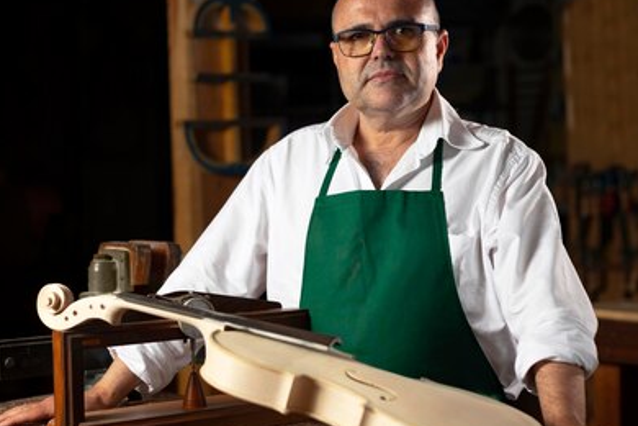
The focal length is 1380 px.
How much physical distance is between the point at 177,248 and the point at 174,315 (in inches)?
13.8

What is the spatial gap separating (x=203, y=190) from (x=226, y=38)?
611mm

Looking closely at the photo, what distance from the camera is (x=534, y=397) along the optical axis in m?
2.90

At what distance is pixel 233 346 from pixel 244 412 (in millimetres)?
430

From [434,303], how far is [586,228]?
4.73m

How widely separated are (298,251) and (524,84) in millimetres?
6730

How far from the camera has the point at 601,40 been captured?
7649 millimetres

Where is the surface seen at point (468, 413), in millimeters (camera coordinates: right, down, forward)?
(224, 300, 2073)

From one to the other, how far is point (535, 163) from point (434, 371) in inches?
18.7

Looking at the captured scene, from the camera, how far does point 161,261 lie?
2594mm

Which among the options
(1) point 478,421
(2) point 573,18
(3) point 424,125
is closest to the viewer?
(1) point 478,421

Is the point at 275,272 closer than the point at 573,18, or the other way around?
the point at 275,272

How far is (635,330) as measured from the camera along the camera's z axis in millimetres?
4714

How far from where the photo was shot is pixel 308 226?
2.97m

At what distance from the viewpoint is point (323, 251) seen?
291cm

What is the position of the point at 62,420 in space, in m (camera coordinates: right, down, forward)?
(-0.44, 0.36, 2.39)

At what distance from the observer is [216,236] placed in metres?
3.04

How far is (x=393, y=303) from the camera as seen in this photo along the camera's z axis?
2803 mm

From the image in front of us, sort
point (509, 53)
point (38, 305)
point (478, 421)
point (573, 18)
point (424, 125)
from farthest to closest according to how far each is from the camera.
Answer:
1. point (509, 53)
2. point (573, 18)
3. point (424, 125)
4. point (38, 305)
5. point (478, 421)

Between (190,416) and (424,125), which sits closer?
(190,416)

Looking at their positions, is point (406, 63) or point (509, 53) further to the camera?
point (509, 53)

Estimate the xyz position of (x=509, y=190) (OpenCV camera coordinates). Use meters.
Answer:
(0.39, -0.04, 2.80)

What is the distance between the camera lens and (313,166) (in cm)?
305
